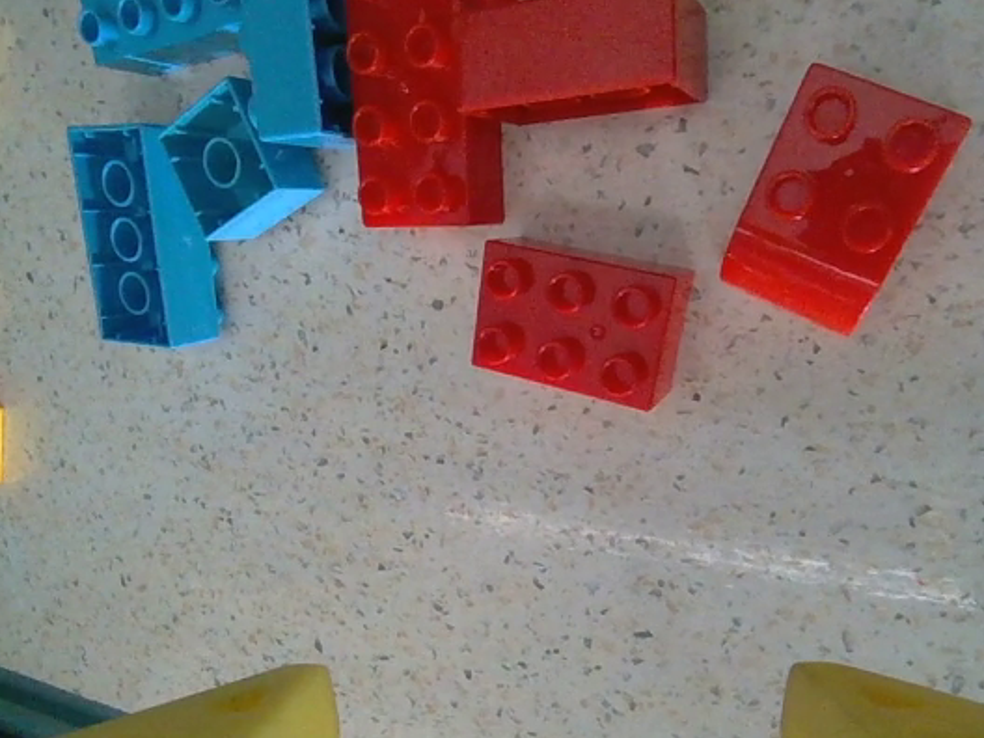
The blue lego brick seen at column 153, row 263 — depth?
22.6 cm from the camera.

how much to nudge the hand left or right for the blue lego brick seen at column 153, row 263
12.5 cm left to line up with the blue lego brick seen at column 153, row 263.

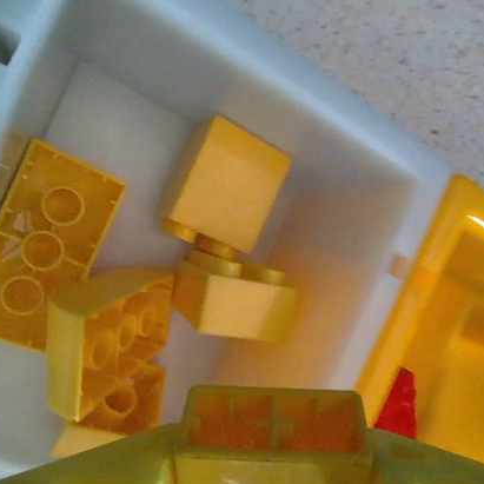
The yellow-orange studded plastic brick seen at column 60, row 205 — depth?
14.8 cm from the camera.

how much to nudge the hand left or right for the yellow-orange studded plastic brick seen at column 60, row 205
6.9 cm left to line up with the yellow-orange studded plastic brick seen at column 60, row 205.

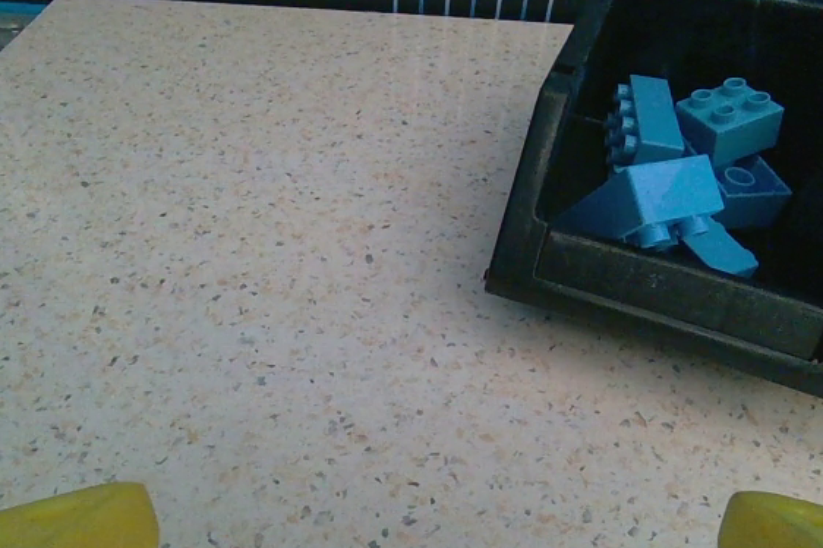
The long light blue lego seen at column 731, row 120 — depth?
24.3 cm from the camera.

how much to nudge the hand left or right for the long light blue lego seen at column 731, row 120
12.6 cm right to line up with the long light blue lego seen at column 731, row 120.

